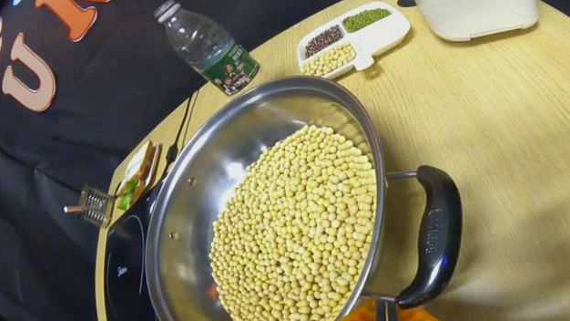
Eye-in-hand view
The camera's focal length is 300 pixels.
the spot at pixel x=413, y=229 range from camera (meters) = 0.19
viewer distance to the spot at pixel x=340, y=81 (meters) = 0.34
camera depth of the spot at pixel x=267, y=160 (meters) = 0.31
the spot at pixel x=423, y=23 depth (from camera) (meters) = 0.32
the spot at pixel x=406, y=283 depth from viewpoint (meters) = 0.17
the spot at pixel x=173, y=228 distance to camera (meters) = 0.32
